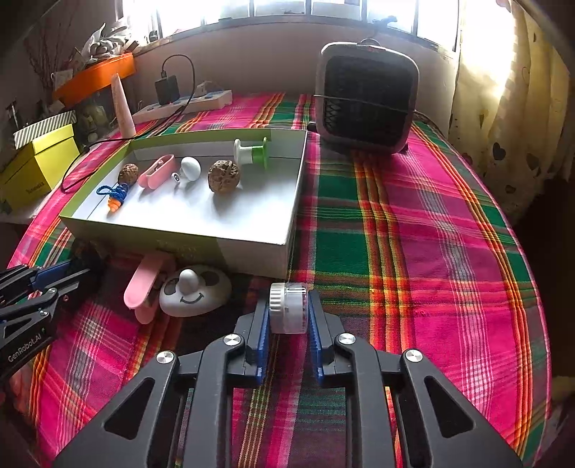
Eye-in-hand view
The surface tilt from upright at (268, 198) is 89°.
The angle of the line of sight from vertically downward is 41°.
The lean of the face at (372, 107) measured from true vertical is 5°.
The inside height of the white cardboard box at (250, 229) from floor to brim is 35 millimeters.
